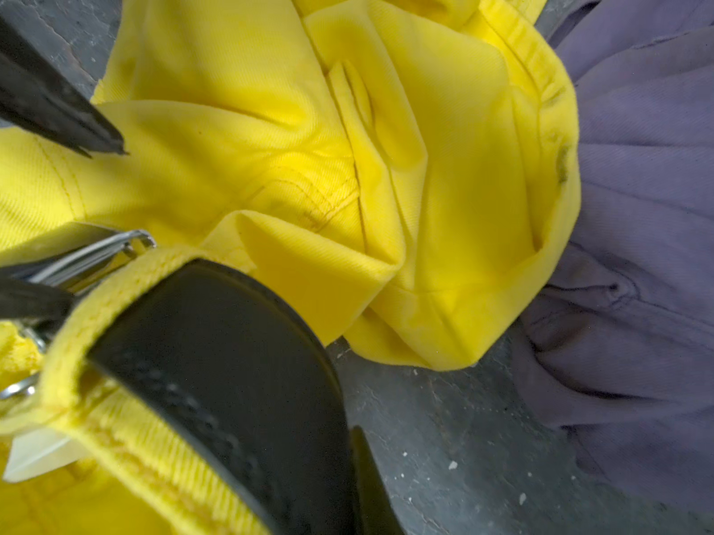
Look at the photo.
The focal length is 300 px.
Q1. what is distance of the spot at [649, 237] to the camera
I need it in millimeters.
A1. The camera is 141 mm from the spot at [649, 237].

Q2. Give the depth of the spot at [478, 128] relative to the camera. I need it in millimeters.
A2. It's roughly 160 mm from the lens.

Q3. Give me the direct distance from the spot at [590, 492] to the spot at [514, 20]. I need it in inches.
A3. About 11.4 in apart.

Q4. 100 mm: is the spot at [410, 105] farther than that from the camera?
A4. Yes

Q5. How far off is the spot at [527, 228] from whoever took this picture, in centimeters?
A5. About 16.2 cm from the camera.

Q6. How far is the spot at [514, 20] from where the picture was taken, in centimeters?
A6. Maybe 19.7 cm.

